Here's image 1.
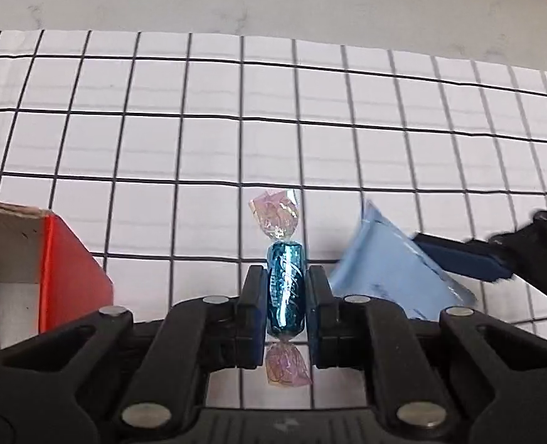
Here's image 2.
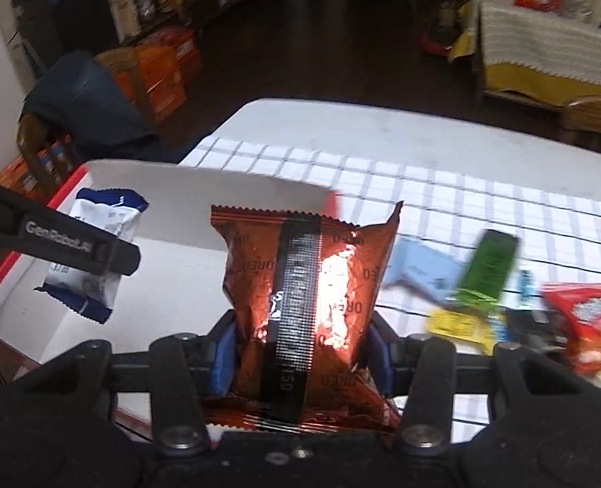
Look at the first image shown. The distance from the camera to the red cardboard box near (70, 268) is 6 in.
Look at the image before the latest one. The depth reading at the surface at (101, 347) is 3 in.
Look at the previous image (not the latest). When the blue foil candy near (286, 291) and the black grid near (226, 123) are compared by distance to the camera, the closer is the blue foil candy.
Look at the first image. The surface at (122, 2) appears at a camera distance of 13 in.
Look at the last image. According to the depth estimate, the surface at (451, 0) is 121 in from the camera.
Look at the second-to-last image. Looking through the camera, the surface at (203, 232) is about 11 in away.
